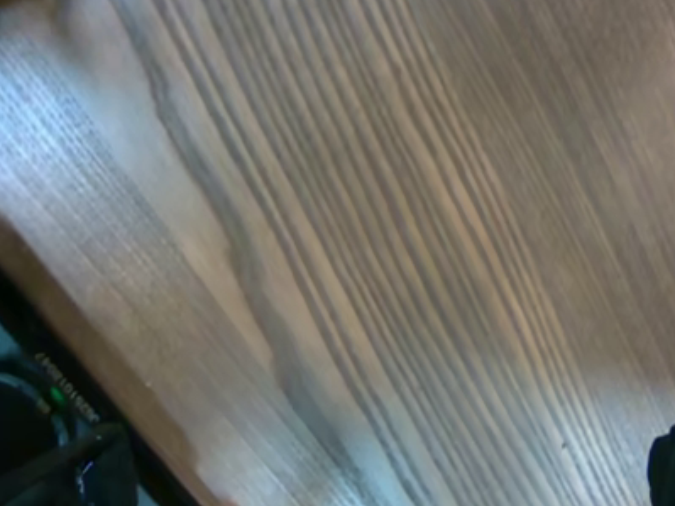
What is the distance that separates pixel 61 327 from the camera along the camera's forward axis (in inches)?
11.79

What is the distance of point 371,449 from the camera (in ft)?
1.008

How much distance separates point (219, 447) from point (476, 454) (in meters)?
0.145

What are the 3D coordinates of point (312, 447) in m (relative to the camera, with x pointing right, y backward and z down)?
(-0.014, -0.310, 0.109)

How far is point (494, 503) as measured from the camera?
0.313 metres

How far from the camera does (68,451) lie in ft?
0.276

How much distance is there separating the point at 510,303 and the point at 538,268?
2.3 centimetres

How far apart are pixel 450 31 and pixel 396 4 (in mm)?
26

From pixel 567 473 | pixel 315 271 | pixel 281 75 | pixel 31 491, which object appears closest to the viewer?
pixel 31 491

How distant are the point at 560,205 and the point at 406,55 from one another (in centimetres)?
10.2

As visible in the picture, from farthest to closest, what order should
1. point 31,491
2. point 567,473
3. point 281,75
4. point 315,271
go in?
1. point 567,473
2. point 315,271
3. point 281,75
4. point 31,491

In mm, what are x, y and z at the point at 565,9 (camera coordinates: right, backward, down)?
(100, -230, -107)

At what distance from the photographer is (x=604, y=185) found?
0.251 meters

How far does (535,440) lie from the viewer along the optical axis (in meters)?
0.297

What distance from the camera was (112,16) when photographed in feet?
0.817

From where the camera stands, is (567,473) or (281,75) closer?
(281,75)

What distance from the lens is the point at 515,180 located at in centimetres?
25.5

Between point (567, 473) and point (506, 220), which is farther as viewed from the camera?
point (567, 473)

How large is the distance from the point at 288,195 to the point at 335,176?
0.024 meters

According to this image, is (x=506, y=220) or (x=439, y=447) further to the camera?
(x=439, y=447)

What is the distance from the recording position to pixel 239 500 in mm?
326

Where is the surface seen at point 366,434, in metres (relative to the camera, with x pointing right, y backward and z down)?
(0.016, -0.304, 0.101)

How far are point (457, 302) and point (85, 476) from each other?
21.5cm
